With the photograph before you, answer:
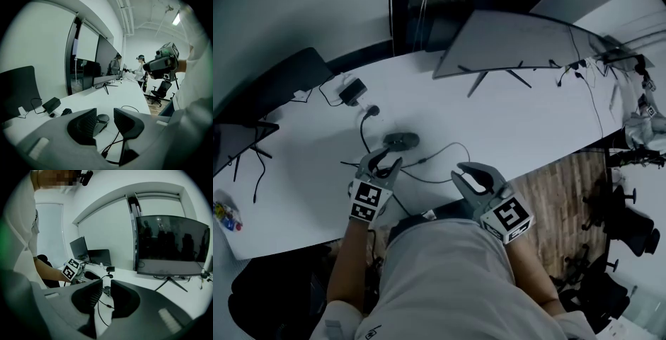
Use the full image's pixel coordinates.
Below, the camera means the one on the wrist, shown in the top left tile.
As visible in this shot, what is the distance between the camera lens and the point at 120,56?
0.672 meters

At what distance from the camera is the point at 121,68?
6.872 ft

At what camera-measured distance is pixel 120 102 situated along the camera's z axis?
0.374 metres

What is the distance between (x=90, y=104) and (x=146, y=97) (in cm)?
284.0

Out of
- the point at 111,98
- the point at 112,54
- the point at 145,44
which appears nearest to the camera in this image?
the point at 111,98

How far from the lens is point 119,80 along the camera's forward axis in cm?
116.5

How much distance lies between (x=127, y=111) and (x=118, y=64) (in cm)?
70.1

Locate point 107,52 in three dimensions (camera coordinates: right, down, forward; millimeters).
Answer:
(11, -266, 377)

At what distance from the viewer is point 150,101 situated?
1.775 meters

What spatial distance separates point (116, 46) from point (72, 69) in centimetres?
134.8

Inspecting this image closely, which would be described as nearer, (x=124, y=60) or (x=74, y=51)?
(x=74, y=51)

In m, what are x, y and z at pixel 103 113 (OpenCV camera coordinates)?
(-0.017, 0.163, 0.257)

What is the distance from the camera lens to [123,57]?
6.428 feet

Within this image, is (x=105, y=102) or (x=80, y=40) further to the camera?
(x=80, y=40)

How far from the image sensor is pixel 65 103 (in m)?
0.266

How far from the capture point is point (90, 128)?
77 millimetres

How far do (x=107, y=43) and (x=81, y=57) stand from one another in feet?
1.505
